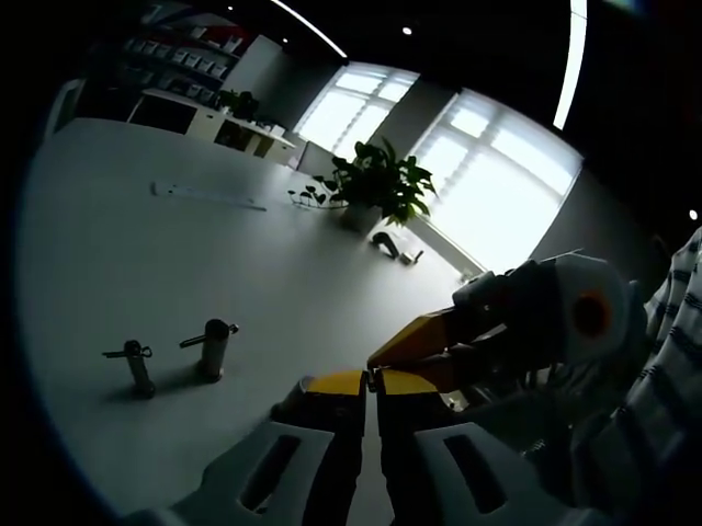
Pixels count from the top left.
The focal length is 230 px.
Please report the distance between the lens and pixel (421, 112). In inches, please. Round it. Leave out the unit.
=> 93
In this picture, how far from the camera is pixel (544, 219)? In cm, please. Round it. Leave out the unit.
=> 189
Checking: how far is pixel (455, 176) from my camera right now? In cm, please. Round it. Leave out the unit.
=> 233
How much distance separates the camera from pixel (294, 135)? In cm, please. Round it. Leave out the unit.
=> 356
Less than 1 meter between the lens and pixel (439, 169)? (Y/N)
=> N
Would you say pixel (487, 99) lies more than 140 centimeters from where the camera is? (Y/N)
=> Y
